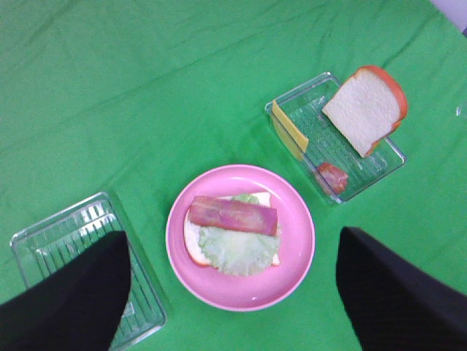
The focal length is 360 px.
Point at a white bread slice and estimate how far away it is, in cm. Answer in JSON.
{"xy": [367, 109], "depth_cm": 54.5}
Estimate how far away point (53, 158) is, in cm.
56.8
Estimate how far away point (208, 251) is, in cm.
50.0
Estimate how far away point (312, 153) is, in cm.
59.9
